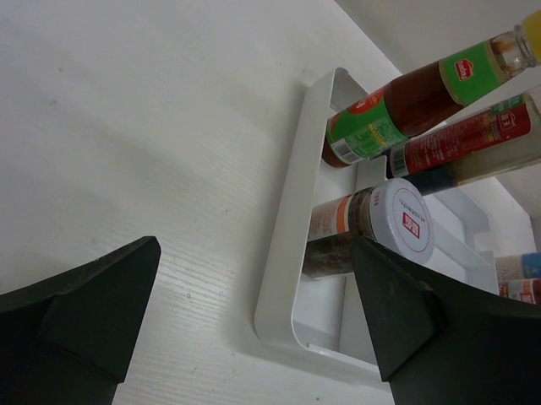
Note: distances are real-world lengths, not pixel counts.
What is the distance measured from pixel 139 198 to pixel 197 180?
45 mm

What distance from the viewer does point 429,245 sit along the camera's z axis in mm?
229

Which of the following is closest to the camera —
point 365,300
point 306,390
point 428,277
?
point 428,277

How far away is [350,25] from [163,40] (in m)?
0.313

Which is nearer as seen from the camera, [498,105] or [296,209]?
[296,209]

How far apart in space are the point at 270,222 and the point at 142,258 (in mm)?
152

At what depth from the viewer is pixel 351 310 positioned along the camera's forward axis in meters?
0.288

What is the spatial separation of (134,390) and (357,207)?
175 mm

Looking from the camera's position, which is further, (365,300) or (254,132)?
(254,132)

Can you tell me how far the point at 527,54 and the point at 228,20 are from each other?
0.784 feet

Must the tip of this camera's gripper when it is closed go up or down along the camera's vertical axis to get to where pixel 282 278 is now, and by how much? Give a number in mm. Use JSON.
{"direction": "down", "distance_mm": 34}

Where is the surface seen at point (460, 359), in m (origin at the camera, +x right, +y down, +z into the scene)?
(0.040, 0.031, 0.067)

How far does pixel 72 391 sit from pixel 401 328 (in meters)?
0.092

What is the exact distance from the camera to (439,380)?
0.076m

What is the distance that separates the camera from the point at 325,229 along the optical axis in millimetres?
242

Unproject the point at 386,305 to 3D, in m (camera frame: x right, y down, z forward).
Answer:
(0.040, 0.032, 0.107)

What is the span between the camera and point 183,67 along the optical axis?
0.858 feet

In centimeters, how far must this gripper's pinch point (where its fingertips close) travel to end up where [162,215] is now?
9.4

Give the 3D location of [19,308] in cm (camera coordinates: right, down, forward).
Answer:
(-5.2, 2.2, 7.0)

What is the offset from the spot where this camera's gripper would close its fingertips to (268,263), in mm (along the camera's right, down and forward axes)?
(8, 27, 104)

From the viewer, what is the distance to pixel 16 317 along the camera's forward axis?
0.217ft

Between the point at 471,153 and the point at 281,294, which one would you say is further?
the point at 471,153

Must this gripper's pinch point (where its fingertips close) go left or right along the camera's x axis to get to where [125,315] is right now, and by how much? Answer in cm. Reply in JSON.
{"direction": "left", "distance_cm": 4.4}

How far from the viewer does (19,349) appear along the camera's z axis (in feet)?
0.221

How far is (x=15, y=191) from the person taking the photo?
0.172 meters

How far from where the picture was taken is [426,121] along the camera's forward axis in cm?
26.4

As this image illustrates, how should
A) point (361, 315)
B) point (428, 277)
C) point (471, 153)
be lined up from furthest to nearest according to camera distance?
1. point (471, 153)
2. point (361, 315)
3. point (428, 277)
